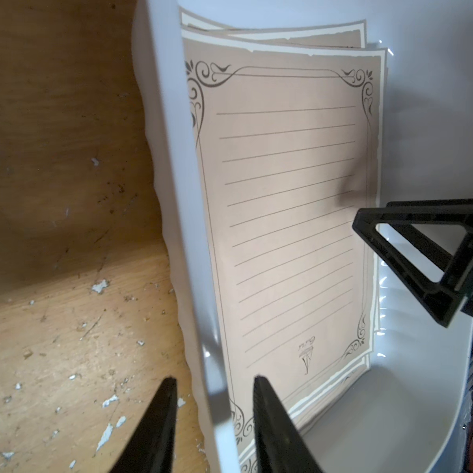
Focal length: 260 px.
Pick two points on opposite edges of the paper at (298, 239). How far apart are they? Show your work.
Physical size ≈ 27.5 cm
Opposite edges: (283, 45), (313, 418)
Size in pixels = sqrt((313 - 283)^2 + (418 - 45)^2) = 374 px
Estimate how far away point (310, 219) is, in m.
0.194
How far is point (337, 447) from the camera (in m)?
0.231
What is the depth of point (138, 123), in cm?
12.8
